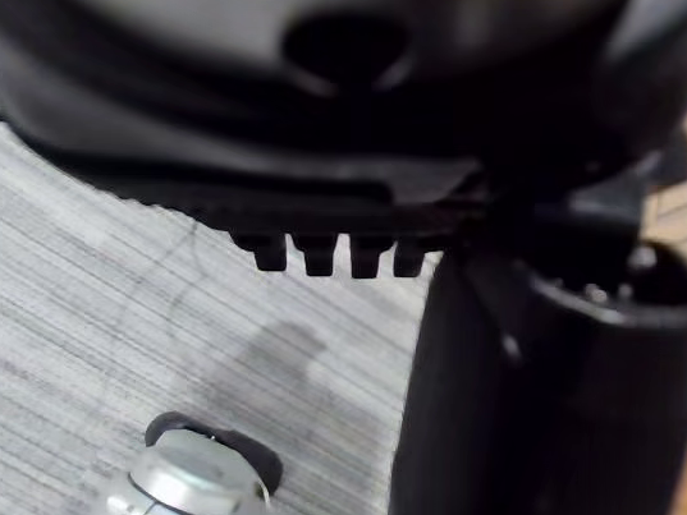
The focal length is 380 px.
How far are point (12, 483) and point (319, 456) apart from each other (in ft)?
1.314

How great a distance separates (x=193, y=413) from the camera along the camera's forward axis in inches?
20.74

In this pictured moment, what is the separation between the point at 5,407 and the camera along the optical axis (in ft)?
1.591

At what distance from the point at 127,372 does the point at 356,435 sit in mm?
348

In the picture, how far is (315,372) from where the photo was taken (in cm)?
58.7

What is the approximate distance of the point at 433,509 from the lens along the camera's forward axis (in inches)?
2.30

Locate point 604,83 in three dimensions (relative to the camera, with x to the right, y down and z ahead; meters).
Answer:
(0.030, -0.020, 0.044)

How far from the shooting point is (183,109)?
0.049m

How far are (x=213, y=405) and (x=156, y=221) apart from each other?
0.292m

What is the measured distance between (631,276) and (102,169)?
0.252 ft

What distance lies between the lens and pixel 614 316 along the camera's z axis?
0.043 metres

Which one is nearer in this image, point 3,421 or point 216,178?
point 216,178

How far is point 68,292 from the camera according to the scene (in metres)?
0.539

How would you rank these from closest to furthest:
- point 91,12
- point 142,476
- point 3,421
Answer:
point 91,12, point 142,476, point 3,421

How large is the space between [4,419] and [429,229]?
652 millimetres

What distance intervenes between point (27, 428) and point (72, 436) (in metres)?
0.056

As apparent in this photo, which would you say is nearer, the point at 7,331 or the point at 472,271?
the point at 472,271

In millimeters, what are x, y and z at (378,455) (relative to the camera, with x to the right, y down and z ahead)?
(55, 315, 580)

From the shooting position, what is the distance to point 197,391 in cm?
53.7

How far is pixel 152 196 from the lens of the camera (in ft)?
0.204

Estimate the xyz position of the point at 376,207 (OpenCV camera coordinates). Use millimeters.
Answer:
(6, -8, 63)

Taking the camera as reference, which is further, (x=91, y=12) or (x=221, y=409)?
(x=221, y=409)

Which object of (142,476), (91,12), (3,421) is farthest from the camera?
(3,421)
